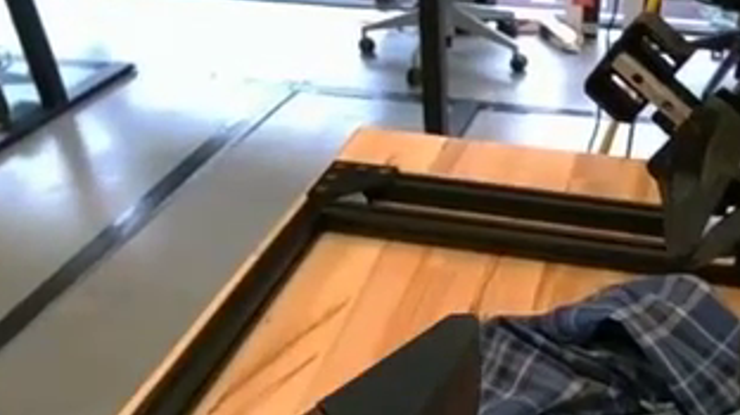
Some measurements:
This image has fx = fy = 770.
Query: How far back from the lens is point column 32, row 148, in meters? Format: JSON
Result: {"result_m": 3.050}
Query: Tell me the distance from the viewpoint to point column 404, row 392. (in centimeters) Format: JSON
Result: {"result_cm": 8.0}
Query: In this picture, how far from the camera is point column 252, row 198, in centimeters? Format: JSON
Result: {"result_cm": 265.0}
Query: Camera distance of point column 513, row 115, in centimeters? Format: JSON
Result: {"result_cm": 285.0}
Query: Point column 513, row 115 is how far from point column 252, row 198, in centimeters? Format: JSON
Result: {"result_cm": 98.6}
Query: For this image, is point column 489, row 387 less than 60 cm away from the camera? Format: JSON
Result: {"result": true}
